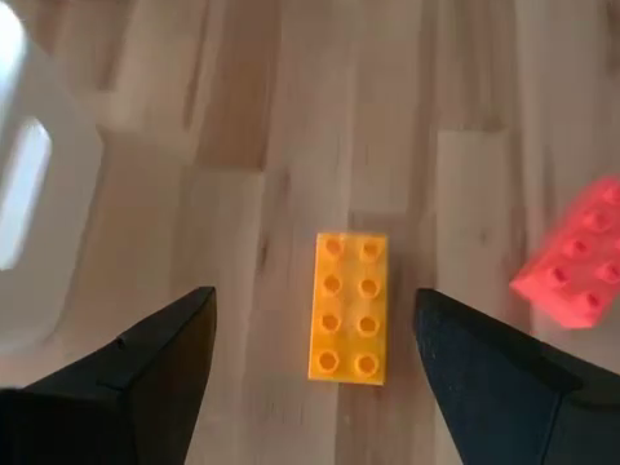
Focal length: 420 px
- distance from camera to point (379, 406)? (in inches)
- 7.3 in
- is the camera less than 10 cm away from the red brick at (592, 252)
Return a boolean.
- false
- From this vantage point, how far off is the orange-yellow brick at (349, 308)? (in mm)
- 178 mm
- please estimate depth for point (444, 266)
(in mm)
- 201 mm
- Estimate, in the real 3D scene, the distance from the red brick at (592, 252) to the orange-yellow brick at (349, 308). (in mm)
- 105 mm
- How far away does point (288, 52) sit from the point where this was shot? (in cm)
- 23.3 cm
